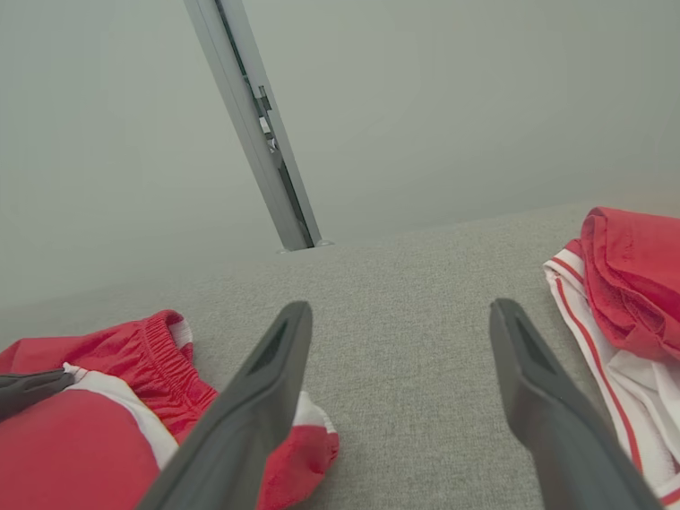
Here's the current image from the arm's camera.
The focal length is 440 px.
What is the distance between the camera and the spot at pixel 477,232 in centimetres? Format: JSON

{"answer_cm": 38.8}

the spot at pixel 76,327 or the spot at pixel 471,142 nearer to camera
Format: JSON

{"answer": "spot at pixel 76,327"}

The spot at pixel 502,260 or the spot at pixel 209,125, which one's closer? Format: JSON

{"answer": "spot at pixel 502,260"}

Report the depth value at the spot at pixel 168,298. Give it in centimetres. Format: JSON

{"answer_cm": 43.5}

